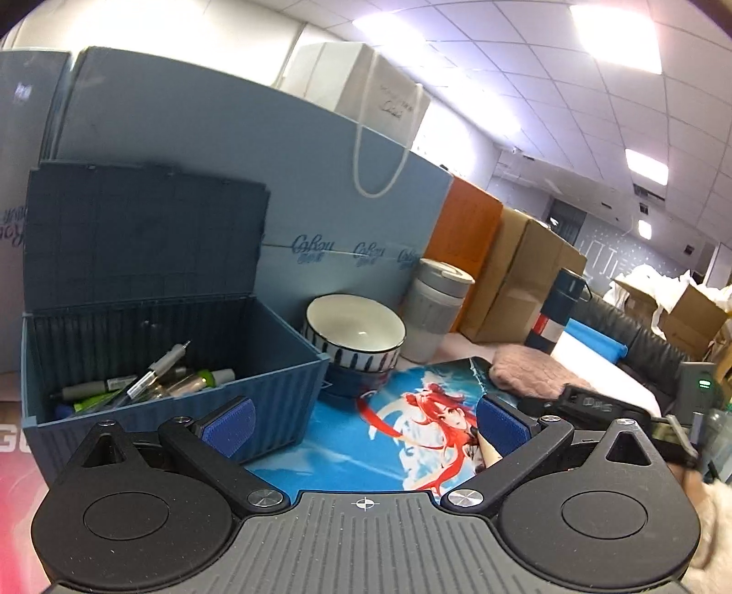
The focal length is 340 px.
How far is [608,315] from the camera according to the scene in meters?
1.383

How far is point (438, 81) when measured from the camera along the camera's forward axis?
3571 mm

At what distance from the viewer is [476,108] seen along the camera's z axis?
4.009 metres

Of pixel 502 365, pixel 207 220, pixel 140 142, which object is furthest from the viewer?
pixel 502 365

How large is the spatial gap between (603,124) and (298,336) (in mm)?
3895

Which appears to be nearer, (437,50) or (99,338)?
(99,338)

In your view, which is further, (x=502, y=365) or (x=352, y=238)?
(x=502, y=365)

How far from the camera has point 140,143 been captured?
0.581 feet

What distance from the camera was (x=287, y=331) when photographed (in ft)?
0.891

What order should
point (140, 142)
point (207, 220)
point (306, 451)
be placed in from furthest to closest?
1. point (306, 451)
2. point (207, 220)
3. point (140, 142)

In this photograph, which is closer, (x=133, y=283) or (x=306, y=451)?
(x=133, y=283)

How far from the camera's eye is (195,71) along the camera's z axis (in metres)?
0.175

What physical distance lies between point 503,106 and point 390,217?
4388 millimetres

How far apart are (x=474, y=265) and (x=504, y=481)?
607 mm

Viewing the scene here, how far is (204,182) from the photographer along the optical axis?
0.223 meters

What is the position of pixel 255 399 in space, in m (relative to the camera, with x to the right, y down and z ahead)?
(-0.072, 0.054, 0.208)

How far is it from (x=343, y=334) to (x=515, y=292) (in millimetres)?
457

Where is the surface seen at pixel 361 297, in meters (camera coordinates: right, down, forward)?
(-0.007, -0.022, 0.409)

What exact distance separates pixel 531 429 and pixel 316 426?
243mm

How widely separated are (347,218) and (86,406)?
305 mm

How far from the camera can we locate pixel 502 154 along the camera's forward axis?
212.82 inches

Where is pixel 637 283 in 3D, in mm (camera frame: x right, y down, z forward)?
(1515, -184, 1464)

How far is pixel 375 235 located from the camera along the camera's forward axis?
1.301 feet
